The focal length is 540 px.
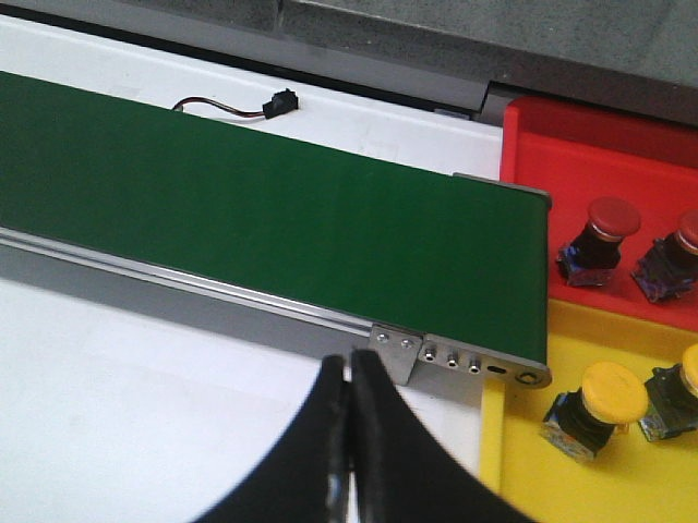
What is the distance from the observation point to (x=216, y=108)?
0.56 meters

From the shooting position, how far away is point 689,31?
55.0 centimetres

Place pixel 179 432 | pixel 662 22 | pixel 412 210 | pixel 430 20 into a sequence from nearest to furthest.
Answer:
pixel 179 432 → pixel 412 210 → pixel 430 20 → pixel 662 22

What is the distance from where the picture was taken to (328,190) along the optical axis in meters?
0.41

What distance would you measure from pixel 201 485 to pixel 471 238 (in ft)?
0.80

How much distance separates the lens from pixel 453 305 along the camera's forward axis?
0.35m

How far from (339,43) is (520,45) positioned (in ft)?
0.58

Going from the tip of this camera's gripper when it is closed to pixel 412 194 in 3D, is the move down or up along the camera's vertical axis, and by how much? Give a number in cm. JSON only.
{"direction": "up", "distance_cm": 7.3}

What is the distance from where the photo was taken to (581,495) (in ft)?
1.14

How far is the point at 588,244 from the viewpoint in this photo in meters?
0.42

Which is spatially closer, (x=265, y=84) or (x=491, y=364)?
(x=491, y=364)

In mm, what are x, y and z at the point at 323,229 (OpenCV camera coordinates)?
(-16, -14, 381)

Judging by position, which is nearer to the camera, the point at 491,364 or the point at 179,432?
the point at 491,364

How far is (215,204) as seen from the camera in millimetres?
387

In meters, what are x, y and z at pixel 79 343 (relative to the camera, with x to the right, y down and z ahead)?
(-0.192, 0.068, 0.390)

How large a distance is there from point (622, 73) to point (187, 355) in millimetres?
449

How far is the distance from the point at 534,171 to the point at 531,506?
317 mm

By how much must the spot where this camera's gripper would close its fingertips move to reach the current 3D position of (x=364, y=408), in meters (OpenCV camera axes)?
(0.000, -0.006, -0.028)

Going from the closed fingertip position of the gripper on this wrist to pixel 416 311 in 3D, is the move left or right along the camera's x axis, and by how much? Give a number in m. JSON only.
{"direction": "right", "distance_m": 0.042}

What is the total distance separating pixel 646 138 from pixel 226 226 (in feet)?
1.42

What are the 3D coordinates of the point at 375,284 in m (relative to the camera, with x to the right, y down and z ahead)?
(0.020, 0.024, 0.356)

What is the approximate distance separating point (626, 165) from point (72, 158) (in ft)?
1.69

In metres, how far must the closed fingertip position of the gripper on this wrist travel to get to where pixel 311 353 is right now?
0.29

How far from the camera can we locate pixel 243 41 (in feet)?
1.94

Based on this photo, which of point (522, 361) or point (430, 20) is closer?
point (522, 361)

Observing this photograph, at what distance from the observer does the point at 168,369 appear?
38.2 centimetres

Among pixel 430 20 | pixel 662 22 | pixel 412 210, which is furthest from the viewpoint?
pixel 662 22
